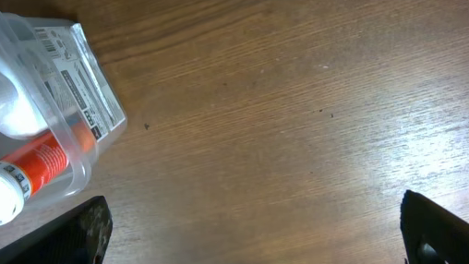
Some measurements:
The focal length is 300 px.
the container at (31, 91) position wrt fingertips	129 mm left, 3 mm up and 94 mm forward.
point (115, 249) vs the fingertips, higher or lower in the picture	Lower.
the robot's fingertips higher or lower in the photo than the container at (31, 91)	Lower.
